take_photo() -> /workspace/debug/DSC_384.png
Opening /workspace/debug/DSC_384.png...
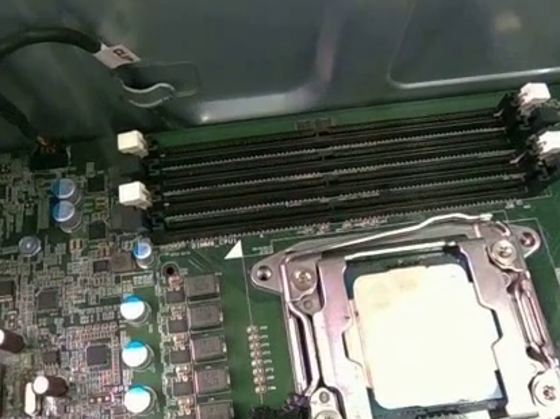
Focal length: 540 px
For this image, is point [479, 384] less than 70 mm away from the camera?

No.

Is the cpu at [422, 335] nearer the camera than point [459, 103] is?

Yes.

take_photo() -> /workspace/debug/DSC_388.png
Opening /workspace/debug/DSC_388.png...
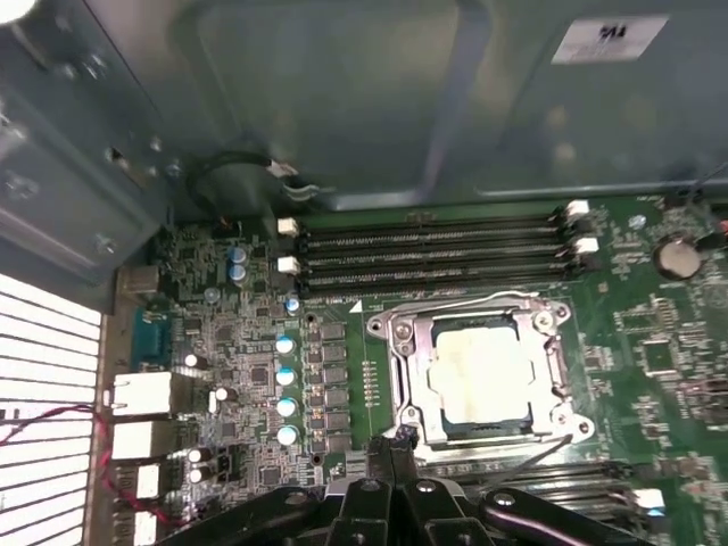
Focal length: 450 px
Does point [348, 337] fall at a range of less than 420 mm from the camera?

Yes.

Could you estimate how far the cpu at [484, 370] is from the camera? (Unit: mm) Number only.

213

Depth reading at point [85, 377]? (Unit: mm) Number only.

175

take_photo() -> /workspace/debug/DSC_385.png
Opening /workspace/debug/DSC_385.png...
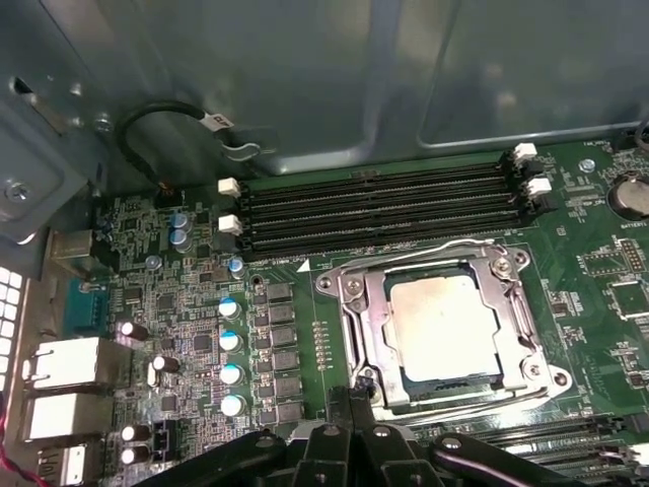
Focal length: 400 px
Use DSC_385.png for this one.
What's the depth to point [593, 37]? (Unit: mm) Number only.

157

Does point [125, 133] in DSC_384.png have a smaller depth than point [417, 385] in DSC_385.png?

No.

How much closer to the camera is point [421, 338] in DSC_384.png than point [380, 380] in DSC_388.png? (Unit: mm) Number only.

45

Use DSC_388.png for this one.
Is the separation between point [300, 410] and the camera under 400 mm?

Yes.

